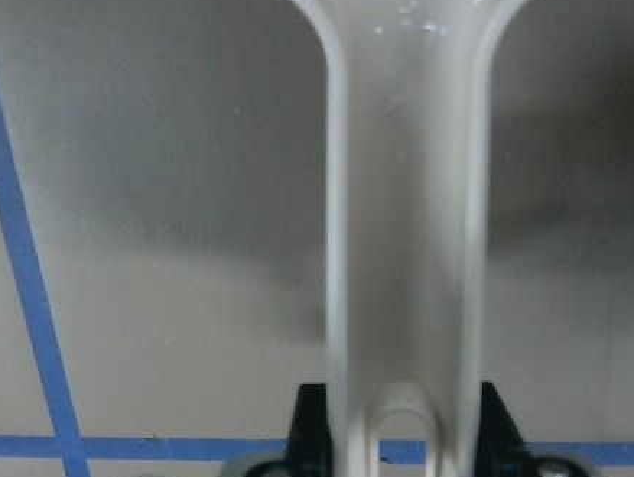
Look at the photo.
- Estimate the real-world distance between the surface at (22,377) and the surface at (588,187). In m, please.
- About 0.208 metres apart.
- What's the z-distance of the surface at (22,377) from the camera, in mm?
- Roughly 249 millimetres.
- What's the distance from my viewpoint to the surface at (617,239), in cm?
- 20.4 centimetres, roughly.
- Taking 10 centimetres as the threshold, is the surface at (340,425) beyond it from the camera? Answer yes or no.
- Yes
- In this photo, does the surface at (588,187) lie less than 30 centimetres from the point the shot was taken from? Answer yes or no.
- Yes
